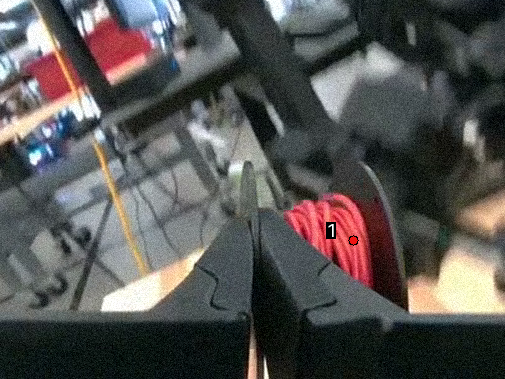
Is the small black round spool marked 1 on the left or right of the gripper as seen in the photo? My answer: right.
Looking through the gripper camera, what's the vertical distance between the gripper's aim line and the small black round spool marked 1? 0.003 m down in the tool frame.
